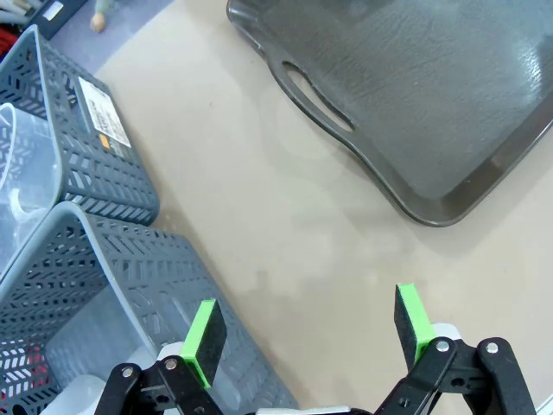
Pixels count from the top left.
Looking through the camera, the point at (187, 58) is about 29.2 cm away.
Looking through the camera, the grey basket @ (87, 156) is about 19.4 cm away.
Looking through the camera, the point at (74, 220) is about 16.3 cm away.
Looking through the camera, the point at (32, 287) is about 18.8 cm away.
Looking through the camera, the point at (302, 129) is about 25.7 cm away.
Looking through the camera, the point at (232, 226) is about 26.4 cm away.
